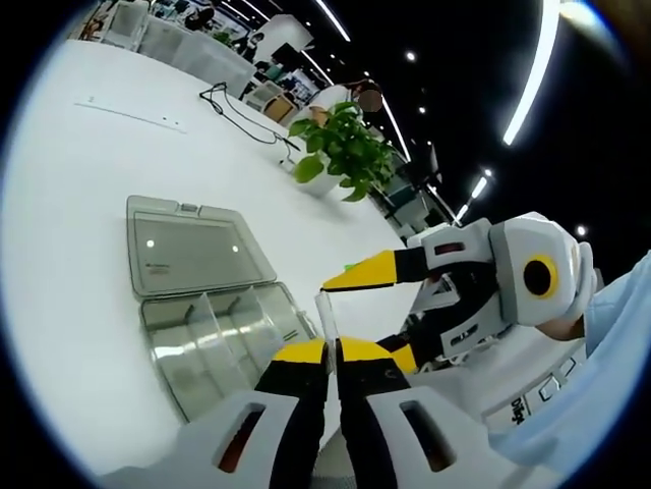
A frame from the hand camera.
How much is the distance from the spot at pixel (x=162, y=315) to the spot at pixel (x=224, y=264)? (in mm) ~93 mm.
How much is the distance from the spot at pixel (x=278, y=278) to the spot at pixel (x=425, y=139)? (in mm) ~5423 mm.
How much is the distance from the spot at pixel (x=475, y=167) to the spot at pixel (x=154, y=247)? (in mm) ~5072 mm.
I need to know which of the spot at pixel (x=224, y=264) and the spot at pixel (x=278, y=278) is farther from the camera. The spot at pixel (x=278, y=278).
How far from the camera would you say the spot at pixel (x=475, y=167) is? (in mm) ~3655 mm.
Between the spot at pixel (x=162, y=315) and the spot at pixel (x=425, y=139), which is at greater depth? The spot at pixel (x=425, y=139).
